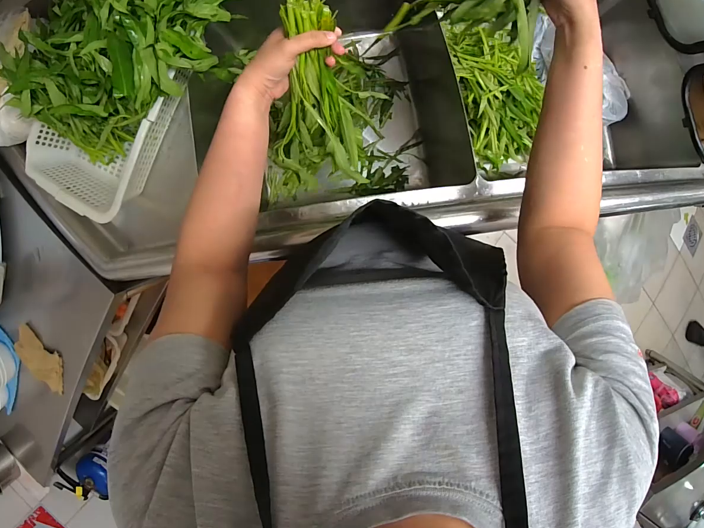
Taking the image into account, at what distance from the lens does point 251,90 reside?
1.131 feet

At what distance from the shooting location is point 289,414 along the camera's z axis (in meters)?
0.192

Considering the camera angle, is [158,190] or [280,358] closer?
[280,358]

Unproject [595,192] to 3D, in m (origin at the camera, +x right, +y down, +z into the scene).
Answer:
(0.250, -0.069, 0.304)

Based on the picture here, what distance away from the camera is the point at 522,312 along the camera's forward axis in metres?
0.236

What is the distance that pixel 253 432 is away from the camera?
18.0cm

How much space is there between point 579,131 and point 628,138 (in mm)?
699

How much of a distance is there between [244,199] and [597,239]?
1.144 m

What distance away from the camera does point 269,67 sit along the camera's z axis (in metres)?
0.334

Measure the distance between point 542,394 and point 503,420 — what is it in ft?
0.111

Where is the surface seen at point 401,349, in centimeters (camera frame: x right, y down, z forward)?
(3.2, 5.4, 22.5)

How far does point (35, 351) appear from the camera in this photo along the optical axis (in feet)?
1.635

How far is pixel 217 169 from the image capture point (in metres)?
0.344

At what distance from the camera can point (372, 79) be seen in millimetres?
819

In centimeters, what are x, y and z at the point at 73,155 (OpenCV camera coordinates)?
(-50.3, -20.2, 50.1)

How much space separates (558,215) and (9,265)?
950mm

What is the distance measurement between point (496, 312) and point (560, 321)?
78mm

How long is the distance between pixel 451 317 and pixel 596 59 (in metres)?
0.283

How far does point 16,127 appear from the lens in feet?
1.324
